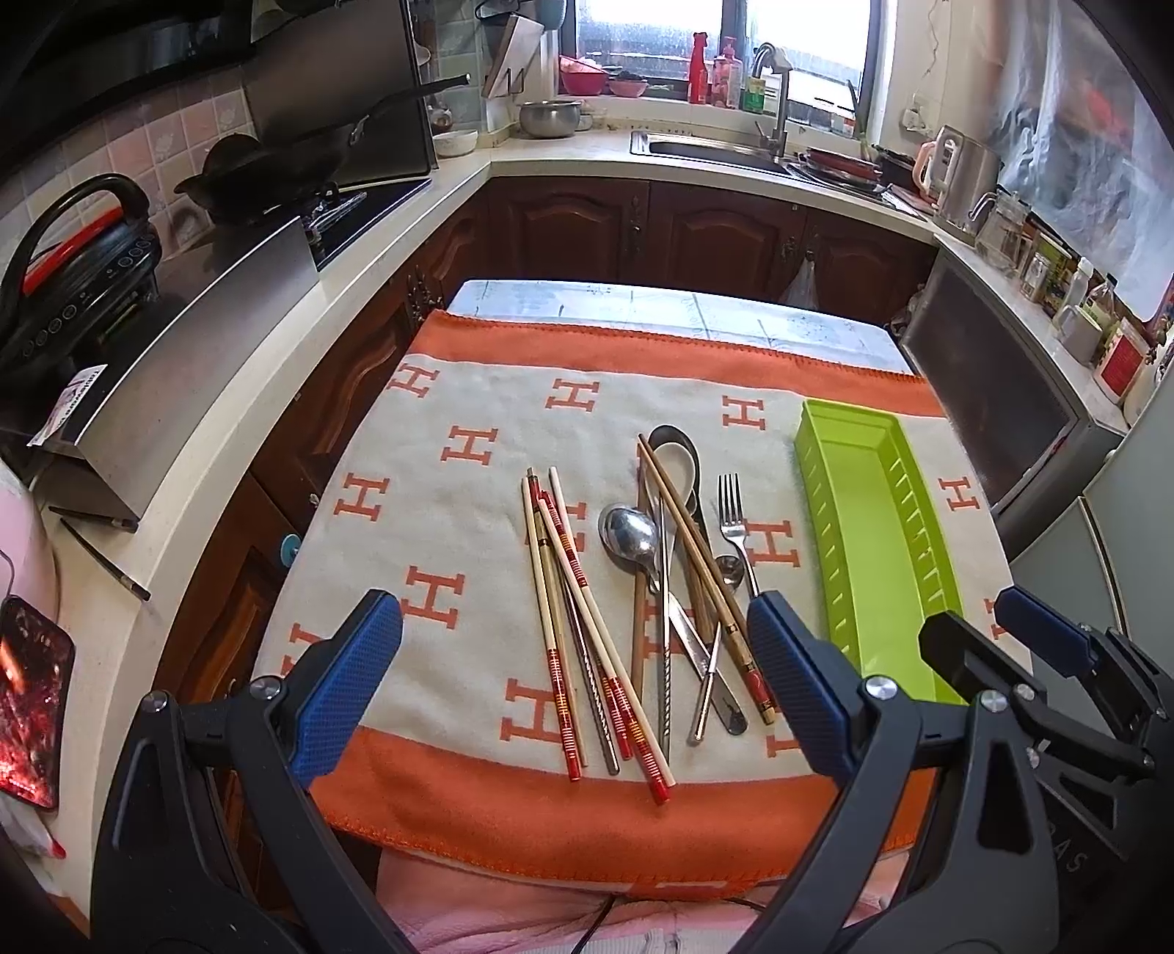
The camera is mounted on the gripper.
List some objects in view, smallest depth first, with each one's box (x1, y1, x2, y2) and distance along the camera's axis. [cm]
wooden chopstick: [542, 498, 676, 804]; 21.3 cm
orange and white tablecloth: [256, 312, 1027, 898]; 22.7 cm
wooden chopstick: [521, 476, 582, 782]; 23.5 cm
wooden chopstick: [638, 434, 776, 725]; 27.9 cm
metal spoon: [688, 554, 746, 746]; 30.5 cm
green plastic tray: [796, 400, 962, 702]; 30.7 cm
wooden chopstick: [528, 469, 588, 768]; 30.7 cm
metal spoon: [598, 505, 748, 735]; 32.7 cm
silver fork: [718, 473, 760, 599]; 33.7 cm
black wok: [175, 74, 470, 225]; 43.2 cm
silver metal pot: [519, 100, 581, 139]; 91.2 cm
pink plastic bowl: [561, 70, 608, 97]; 100.5 cm
pink plastic bowl: [610, 79, 649, 98]; 101.1 cm

